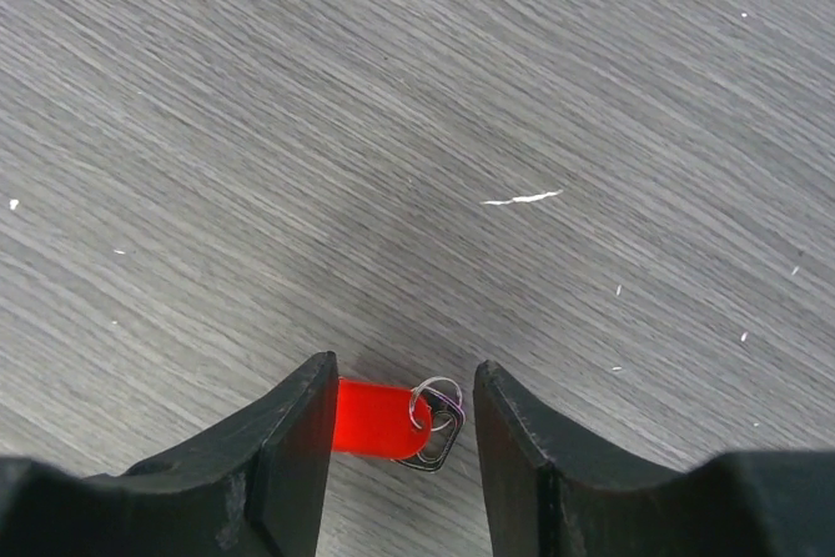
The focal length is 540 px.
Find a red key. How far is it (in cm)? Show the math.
Pixel: (378, 433)
Edge pixels: (378, 456), (388, 386)
Span in the image = √((388 - 378)² + (456 - 386)²) = 71 px
Actual span ≈ 2.1 cm
Depth = focal length · actual span / span in the image = 540 · 2.1 / 71 = 16.0 cm
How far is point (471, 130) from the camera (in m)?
0.172
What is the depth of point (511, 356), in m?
0.170
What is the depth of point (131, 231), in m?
0.168
